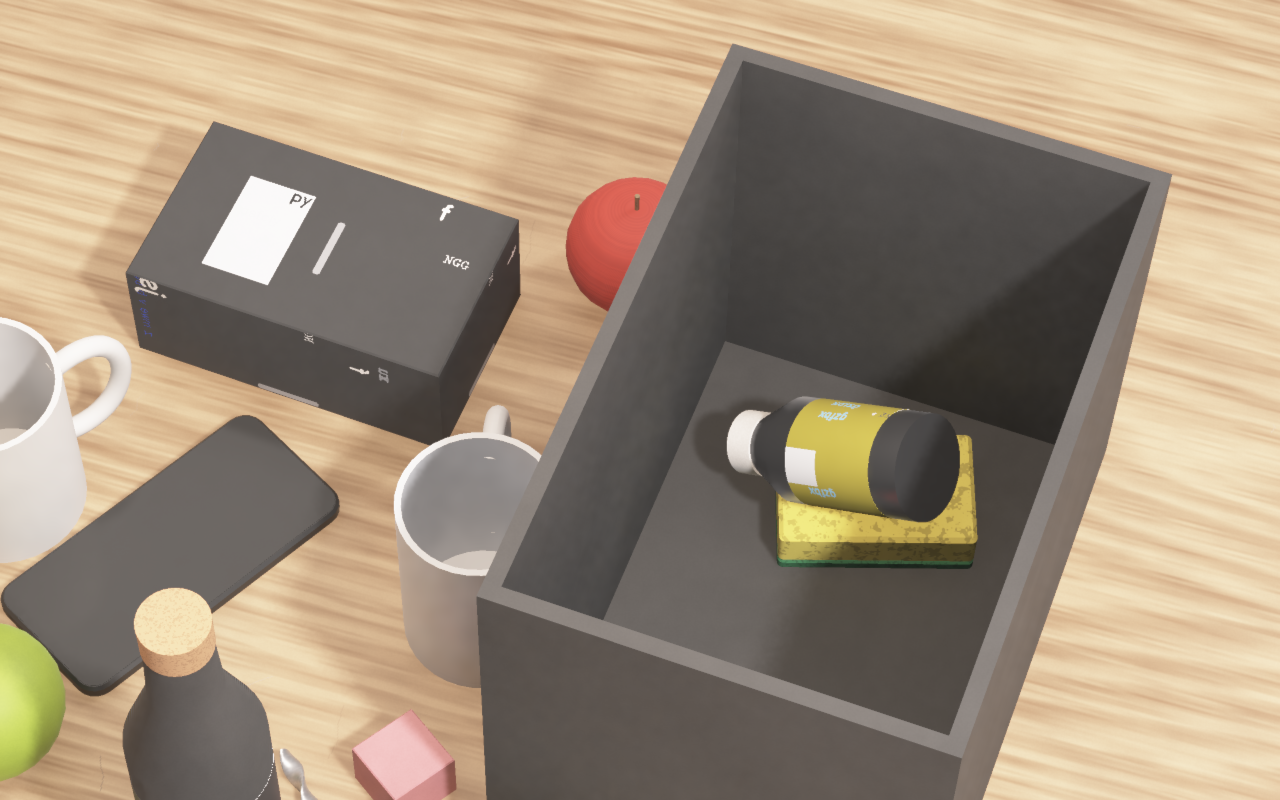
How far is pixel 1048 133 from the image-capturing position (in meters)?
1.75

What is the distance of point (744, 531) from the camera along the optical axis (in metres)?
1.61

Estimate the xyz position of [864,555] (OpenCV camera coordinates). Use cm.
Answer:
(10.5, 7.3, 158.8)

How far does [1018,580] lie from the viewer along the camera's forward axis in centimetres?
134.4

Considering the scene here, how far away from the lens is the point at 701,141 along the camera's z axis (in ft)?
4.80

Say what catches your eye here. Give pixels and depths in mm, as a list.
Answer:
- bottle (851, 456): 1527 mm

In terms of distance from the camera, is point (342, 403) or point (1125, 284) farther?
point (342, 403)

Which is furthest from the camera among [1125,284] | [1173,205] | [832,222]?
[1173,205]

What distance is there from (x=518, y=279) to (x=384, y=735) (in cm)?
26.5

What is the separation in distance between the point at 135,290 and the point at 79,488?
99 millimetres

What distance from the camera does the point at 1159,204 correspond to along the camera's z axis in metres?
1.45

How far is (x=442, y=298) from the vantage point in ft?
5.27

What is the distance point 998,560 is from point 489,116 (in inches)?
14.23

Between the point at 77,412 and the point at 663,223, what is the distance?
358 millimetres

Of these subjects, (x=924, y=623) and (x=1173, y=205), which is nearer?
(x=924, y=623)

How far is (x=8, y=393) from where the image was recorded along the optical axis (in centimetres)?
160.8

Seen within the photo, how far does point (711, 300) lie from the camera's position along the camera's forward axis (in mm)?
1597

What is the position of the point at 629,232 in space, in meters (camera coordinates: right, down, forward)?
(-0.005, -0.080, 1.632)
